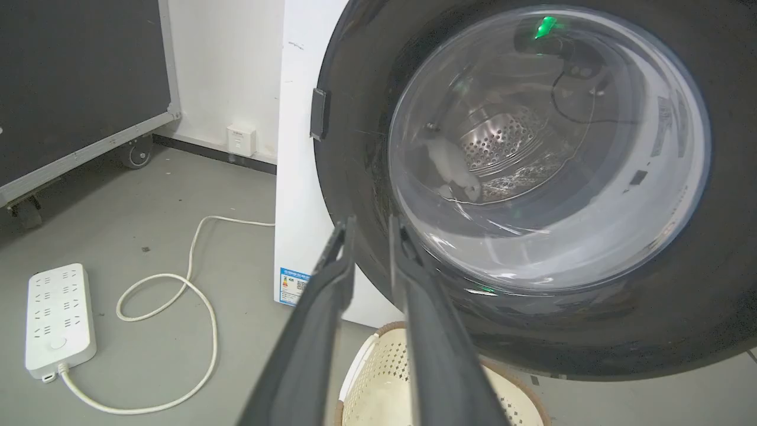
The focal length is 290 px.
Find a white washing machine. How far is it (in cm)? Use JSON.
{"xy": [532, 123], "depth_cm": 38.8}
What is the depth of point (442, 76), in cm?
36.1
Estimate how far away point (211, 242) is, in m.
0.775
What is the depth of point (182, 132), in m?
1.089
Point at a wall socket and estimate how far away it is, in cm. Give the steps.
Pixel: (240, 135)
Endpoints: (242, 125), (242, 155)
Apparent size = 155 − 125 = 30 px
Real size ≈ 10.9 cm
Depth = focal length × real size ÷ apparent size = 290 × 10.9 ÷ 30 = 105.4 cm
